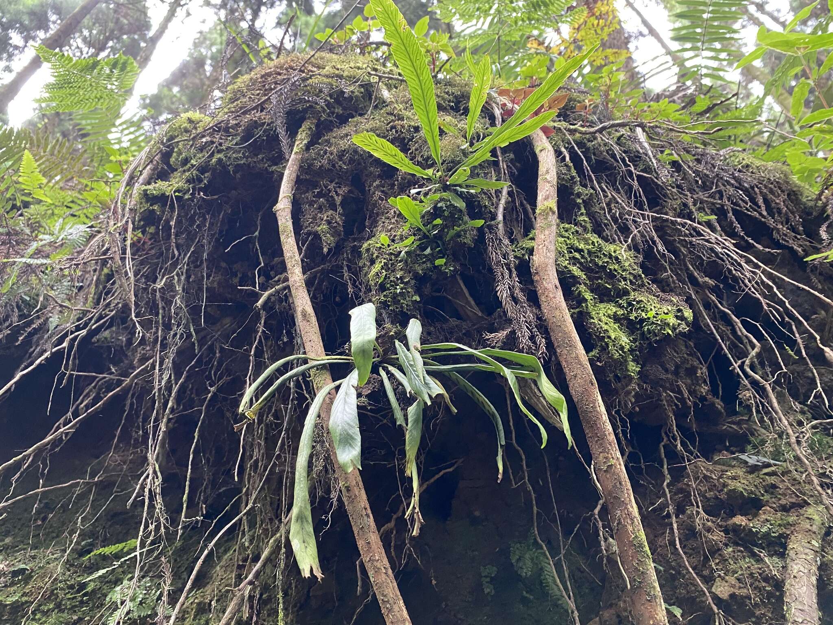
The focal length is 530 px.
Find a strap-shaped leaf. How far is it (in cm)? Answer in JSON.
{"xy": [302, 495], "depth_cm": 65.7}
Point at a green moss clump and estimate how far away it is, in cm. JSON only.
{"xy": [613, 298], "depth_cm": 92.9}
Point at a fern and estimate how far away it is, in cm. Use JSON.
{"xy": [87, 81], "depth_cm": 131.6}
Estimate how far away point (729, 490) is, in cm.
90.6
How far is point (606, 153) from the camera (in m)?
1.11
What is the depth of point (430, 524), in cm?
104.4
